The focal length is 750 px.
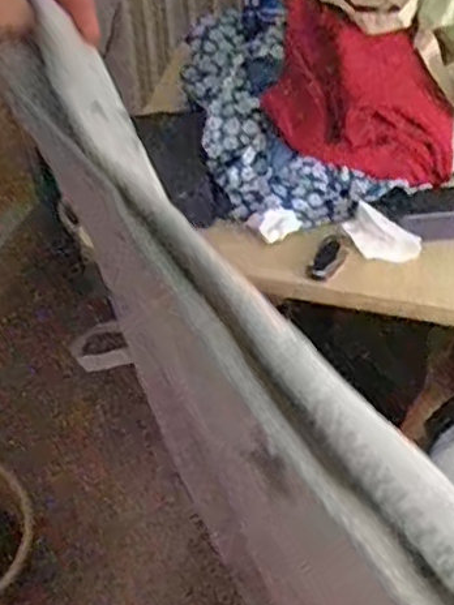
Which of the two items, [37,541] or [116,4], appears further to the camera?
[116,4]

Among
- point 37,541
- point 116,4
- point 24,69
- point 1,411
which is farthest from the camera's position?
point 116,4

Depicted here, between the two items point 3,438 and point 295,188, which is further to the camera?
point 295,188

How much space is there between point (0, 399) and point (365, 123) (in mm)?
674

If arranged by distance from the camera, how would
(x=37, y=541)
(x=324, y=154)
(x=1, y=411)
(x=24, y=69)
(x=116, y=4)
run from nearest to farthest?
(x=24, y=69) < (x=1, y=411) < (x=37, y=541) < (x=324, y=154) < (x=116, y=4)

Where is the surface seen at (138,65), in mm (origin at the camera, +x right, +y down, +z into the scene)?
(-188, -498, 1691)

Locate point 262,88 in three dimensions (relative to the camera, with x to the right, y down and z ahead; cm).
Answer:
(4.8, -28.3, 105.3)

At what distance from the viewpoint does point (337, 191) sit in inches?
40.56

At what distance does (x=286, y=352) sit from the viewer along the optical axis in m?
0.306

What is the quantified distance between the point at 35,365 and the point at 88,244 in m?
0.091

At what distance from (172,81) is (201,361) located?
2.649 feet

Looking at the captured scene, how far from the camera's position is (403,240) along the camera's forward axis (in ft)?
3.233

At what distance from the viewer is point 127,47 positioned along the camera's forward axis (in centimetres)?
164.4

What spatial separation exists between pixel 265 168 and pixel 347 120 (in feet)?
0.412

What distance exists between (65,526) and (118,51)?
50.38 inches

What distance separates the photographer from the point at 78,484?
22.41 inches

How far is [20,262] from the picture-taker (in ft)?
1.602

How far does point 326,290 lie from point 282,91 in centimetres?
26.8

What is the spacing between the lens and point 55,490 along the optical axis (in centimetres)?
56.2

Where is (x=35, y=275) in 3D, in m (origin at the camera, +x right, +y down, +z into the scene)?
(-0.125, -0.016, 0.500)

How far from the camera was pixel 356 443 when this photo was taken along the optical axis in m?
0.273

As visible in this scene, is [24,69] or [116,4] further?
[116,4]

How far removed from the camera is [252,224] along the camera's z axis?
1.006 meters
